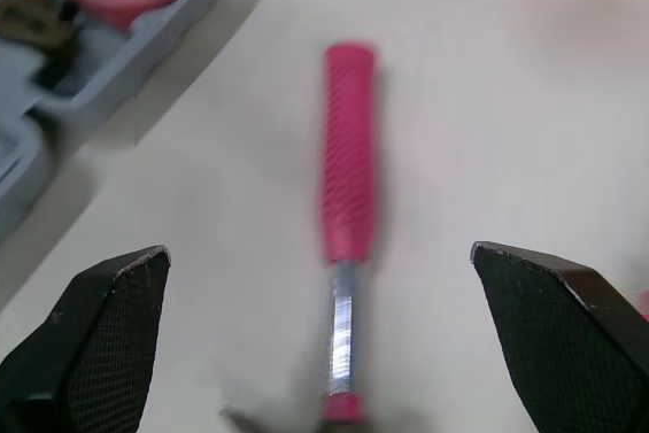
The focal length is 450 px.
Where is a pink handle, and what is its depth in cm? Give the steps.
Position in the image: (348, 185)
Endpoints: (325, 152), (373, 152)
Apparent span = 373 - 325 = 48 px
Physical span ≈ 1.9 cm
Depth = focal length × physical span / apparent span = 450 × 1.9 / 48 = 17.8 cm
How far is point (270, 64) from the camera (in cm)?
20.2
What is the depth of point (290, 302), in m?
0.161
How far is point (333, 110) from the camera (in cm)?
18.1
